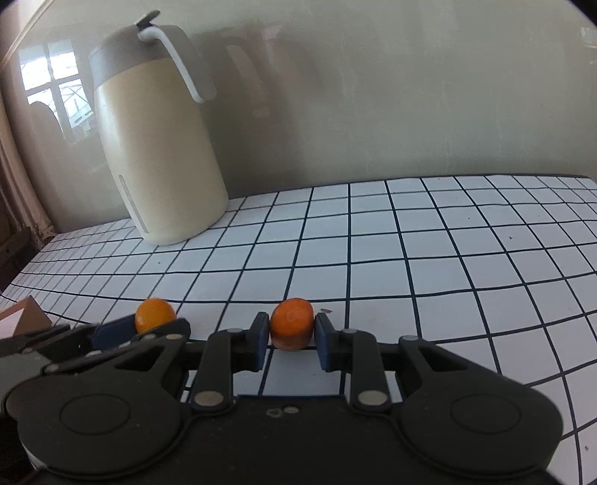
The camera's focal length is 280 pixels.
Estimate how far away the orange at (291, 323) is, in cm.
14.0
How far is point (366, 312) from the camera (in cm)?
18.1
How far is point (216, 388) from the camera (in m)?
0.060
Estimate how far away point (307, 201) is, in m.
0.331
